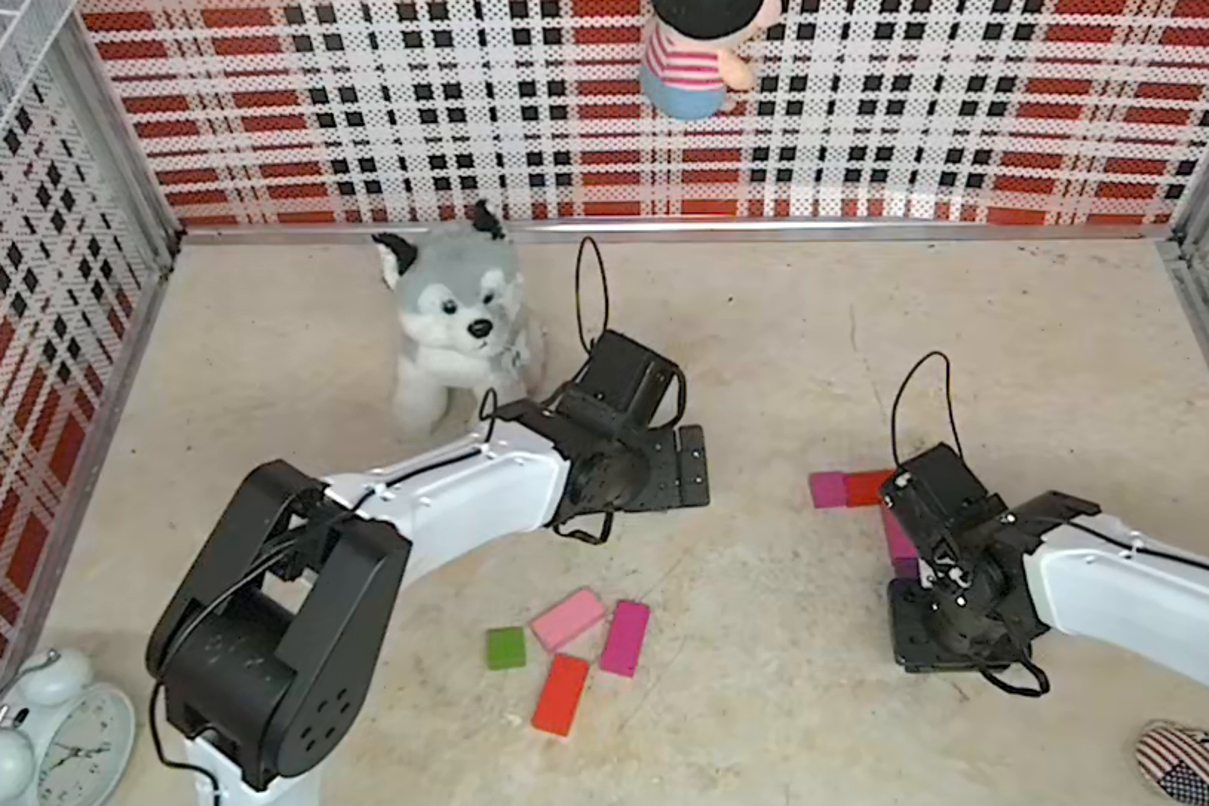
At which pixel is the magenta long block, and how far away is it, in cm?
(626, 634), 93.4 cm
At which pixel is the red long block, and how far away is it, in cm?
(565, 680), 90.1 cm
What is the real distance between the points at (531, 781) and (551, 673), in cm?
8.5
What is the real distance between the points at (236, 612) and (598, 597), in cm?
45.6
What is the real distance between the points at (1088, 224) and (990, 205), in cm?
12.1
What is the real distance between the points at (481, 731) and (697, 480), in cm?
26.8
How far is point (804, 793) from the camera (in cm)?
85.5
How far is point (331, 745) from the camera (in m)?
0.54
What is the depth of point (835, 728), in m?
0.89
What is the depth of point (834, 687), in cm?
90.6
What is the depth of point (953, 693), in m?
0.90
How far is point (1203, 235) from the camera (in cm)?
124.5
